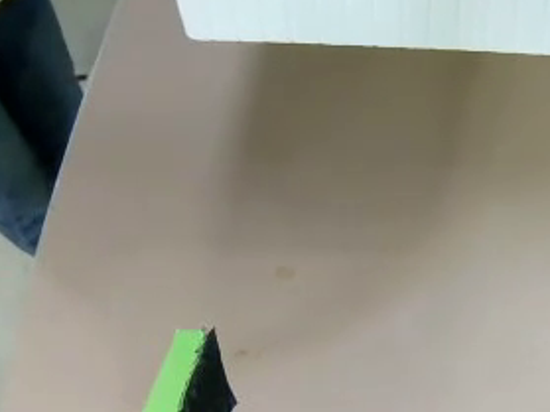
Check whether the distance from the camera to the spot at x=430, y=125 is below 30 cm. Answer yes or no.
no

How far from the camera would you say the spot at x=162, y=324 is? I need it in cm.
Its depth is about 47.5 cm.

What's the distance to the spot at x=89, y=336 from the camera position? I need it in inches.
19.1 in.

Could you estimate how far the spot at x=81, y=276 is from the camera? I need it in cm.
Maybe 50.4 cm.

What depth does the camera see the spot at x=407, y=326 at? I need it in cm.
Estimated at 43.5 cm.

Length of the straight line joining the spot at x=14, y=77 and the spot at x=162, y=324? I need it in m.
My estimate is 0.578 m.

